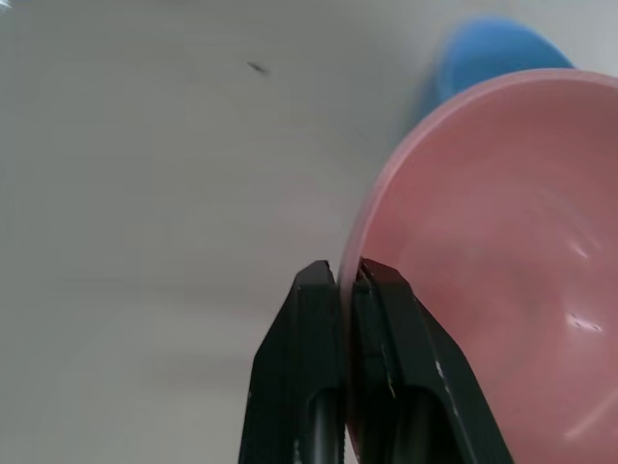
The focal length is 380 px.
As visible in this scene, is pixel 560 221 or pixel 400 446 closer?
pixel 400 446

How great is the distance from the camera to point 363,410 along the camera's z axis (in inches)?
2.52

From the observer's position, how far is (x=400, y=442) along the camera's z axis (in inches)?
2.40

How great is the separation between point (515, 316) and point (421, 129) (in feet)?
0.281

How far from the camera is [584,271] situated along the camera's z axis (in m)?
0.128

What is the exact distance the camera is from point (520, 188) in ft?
0.394

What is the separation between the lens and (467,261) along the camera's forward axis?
122mm

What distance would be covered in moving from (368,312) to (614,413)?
0.118m

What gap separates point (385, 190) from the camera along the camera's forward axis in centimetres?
7.9

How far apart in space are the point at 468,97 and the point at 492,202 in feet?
0.169

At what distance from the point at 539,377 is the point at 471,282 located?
0.144ft

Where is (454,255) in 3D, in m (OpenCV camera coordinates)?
(0.048, 0.007, 0.121)

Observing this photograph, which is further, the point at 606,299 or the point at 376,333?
the point at 606,299

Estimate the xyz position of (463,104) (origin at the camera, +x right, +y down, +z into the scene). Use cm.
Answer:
(3.4, -2.7, 8.0)

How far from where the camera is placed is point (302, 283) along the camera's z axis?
0.241ft

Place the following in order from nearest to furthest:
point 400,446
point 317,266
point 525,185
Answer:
point 400,446
point 317,266
point 525,185

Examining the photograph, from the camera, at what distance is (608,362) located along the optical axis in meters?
0.128

